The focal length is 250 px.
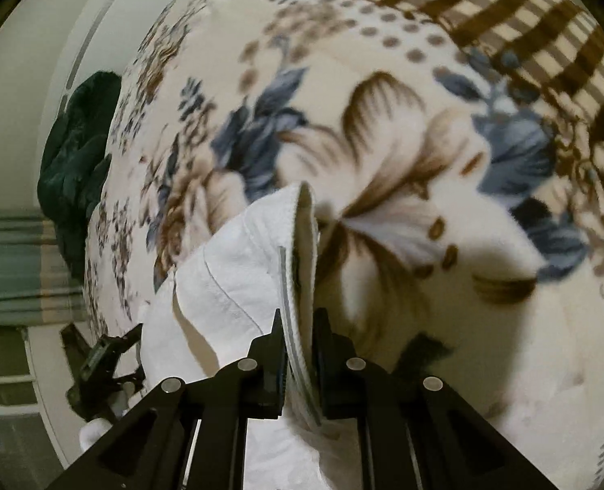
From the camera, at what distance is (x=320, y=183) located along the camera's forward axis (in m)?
0.142

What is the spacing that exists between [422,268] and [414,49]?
0.418 feet

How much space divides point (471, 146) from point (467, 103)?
0.081ft

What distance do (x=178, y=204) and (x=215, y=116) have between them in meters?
0.101

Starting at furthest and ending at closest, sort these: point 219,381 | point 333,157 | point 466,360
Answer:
1. point 333,157
2. point 466,360
3. point 219,381

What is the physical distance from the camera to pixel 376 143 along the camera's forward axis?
122mm

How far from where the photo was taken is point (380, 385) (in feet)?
0.208

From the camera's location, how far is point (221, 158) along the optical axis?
0.198 meters

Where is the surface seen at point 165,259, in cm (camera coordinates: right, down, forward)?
(-15.9, 1.7, 26.0)

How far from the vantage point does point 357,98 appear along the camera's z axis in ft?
0.414

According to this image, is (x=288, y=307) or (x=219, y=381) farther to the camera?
(x=288, y=307)

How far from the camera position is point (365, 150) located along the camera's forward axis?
0.412 ft

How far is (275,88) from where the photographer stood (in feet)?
0.539

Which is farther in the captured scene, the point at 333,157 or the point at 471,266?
the point at 333,157

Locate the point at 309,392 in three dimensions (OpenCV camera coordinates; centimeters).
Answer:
(0.3, 5.6, 8.3)

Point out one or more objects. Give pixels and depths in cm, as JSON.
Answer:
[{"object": "pants", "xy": [238, 276], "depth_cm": 14.6}]

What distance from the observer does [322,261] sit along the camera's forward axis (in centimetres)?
14.0
